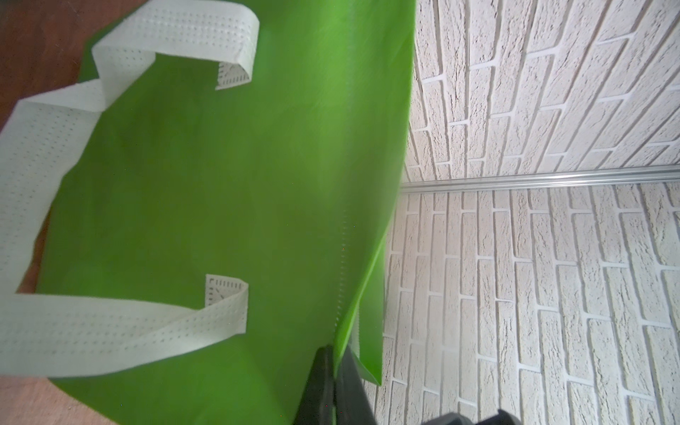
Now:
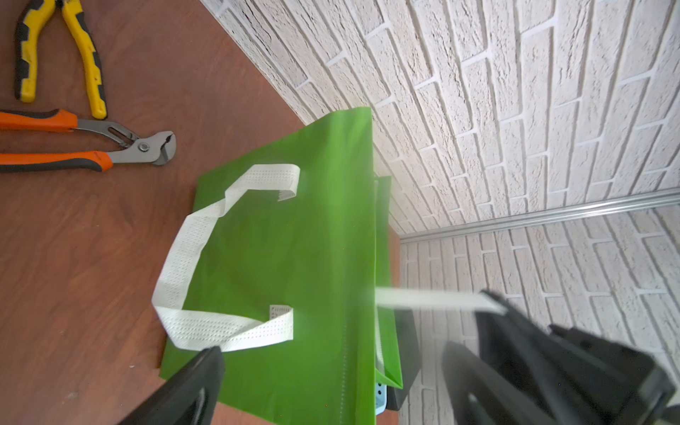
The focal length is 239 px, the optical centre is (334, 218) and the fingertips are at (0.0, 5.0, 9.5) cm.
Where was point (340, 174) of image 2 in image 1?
[341, 36]
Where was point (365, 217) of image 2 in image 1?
[385, 134]
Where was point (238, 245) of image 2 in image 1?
[143, 168]
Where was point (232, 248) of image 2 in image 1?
[135, 174]
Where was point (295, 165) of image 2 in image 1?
[248, 9]
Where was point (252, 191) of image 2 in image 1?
[164, 60]
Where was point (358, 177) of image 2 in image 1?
[382, 46]
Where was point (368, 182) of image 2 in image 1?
[401, 58]
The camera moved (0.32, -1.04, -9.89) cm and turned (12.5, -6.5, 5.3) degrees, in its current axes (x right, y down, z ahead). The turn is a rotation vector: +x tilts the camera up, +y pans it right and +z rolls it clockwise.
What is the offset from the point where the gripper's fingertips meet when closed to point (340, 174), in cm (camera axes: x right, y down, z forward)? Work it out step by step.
In image 1: (341, 36)
Lens distortion: small
With the camera's turn undone = (341, 36) rotated by (-12.5, 6.5, -5.3) degrees = (353, 106)
Disparity in y = 106 - 174 = -68 px
Pixels from centre = 106 - 218 = -112 px
Depth = (focal length * move down - pixels from centre * move ahead) / disparity = (239 * (-1.04) - (-112) * (-9.89)) / (-68) = (-248.56 - 1107.68) / (-68) = -1356.24 / (-68) = 19.9 cm
Right of the camera ~ 0.5 cm
Down from the camera ~ -3.5 cm
Offset = (right, down, depth) - fingertips = (0.5, -3.5, 19.9) - (0.0, 5.0, 9.5) = (0.5, -8.5, 10.4) cm
If I closed now, would that point be between the fingertips? no
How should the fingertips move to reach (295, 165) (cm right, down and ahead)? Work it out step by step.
In image 1: (248, 9)
Lens distortion: small
With the camera's turn undone = (248, 9) rotated by (-12.5, 6.5, -5.3) degrees = (274, 98)
Disparity in y = 98 - 165 = -67 px
Pixels from centre = 98 - 218 = -120 px
Depth = (focal length * move down - pixels from centre * move ahead) / disparity = (239 * (-1.04) - (-120) * (-9.89)) / (-67) = (-248.56 - 1186.8) / (-67) = -1435.36 / (-67) = 21.4 cm
Right of the camera ~ -3.5 cm
Down from the camera ~ -4.5 cm
Offset = (right, down, depth) - fingertips = (-3.5, -4.5, 21.4) - (0.0, 5.0, 9.5) = (-3.5, -9.5, 11.9) cm
If I closed now, would that point be between the fingertips? no
